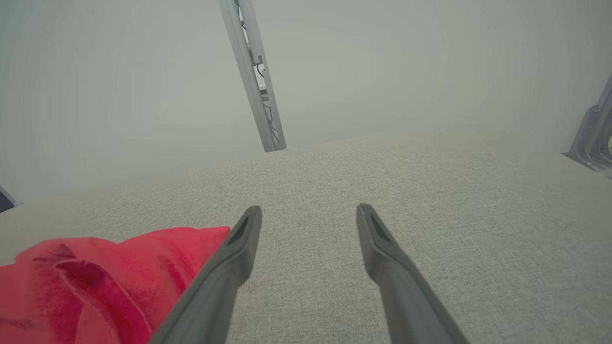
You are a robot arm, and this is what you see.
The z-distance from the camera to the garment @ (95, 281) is 12 cm.
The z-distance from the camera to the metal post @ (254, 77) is 63 cm.
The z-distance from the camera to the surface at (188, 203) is 31 cm.
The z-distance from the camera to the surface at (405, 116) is 68 cm.
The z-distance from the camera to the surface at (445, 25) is 56 cm.
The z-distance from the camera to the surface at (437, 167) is 29 cm.
